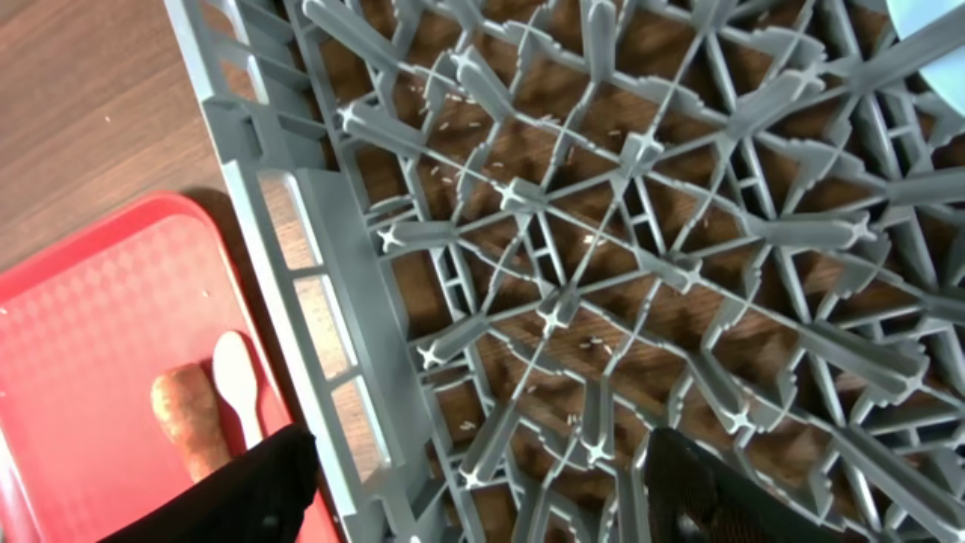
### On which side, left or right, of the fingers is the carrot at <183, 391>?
Hmm, left.

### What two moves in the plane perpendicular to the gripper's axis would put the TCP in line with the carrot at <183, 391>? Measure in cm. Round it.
The gripper should go 19 cm to the left and 13 cm down.

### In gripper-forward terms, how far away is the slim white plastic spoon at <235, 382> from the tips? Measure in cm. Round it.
I'd say 20 cm.

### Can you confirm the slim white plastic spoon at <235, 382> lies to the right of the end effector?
no

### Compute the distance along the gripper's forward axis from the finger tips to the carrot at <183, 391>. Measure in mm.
About 182 mm, forward only.

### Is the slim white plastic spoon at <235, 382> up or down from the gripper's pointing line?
Move down.

